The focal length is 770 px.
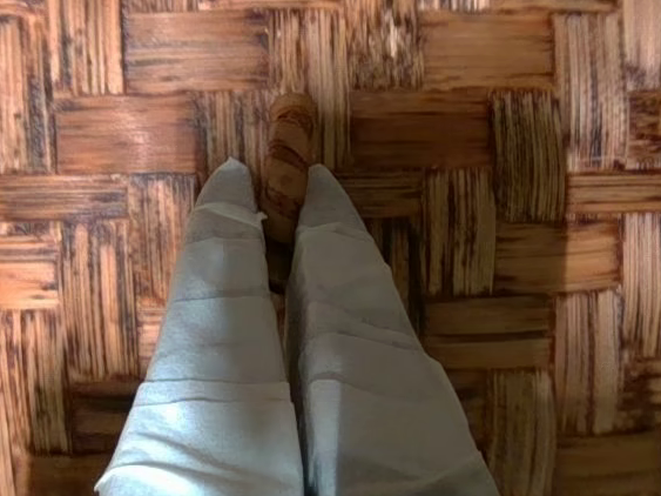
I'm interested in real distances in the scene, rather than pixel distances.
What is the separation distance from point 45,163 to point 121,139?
15 millimetres

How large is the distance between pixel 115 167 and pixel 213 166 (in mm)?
18

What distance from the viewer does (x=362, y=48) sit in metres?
0.140

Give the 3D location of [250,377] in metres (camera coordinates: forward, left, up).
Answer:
(0.089, 0.010, -0.015)

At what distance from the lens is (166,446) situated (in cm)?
8.0

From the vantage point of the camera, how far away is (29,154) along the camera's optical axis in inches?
5.27

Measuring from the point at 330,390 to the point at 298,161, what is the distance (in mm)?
54

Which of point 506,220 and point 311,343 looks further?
point 506,220

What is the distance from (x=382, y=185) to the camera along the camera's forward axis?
14.5cm

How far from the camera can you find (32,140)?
134 mm

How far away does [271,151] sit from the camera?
0.446 ft

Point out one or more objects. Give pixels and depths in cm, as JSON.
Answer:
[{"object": "small loop handle", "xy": [290, 142], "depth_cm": 13.5}]

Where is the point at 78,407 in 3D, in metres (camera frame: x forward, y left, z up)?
(0.144, 0.049, -0.031)

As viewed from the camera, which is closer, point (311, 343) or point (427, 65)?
point (311, 343)

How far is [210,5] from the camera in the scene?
134 millimetres

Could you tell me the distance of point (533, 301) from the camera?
155mm

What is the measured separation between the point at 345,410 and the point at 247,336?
1.5 centimetres
